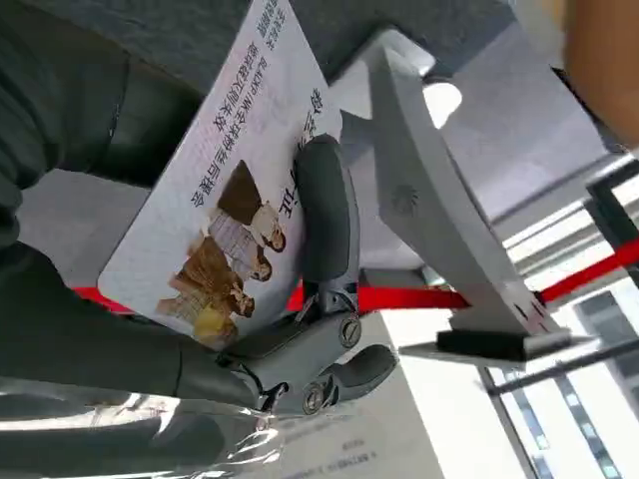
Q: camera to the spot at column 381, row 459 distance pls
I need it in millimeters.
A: ~3037 mm
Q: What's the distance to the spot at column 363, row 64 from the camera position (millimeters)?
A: ~1420 mm
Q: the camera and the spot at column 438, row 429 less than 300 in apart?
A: yep
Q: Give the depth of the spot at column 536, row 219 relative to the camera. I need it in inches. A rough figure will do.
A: ~127 in
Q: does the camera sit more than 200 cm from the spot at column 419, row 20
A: nope
